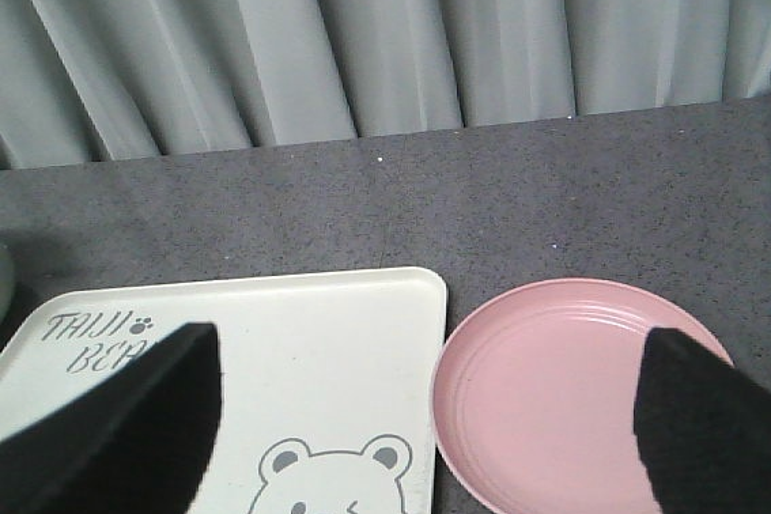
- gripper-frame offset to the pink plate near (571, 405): 9.5 centimetres to the right, 21.6 centimetres down, 27.1 centimetres forward
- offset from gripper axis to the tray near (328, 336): 8.1 centimetres to the left, 22.1 centimetres down
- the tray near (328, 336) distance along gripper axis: 36.6 centimetres
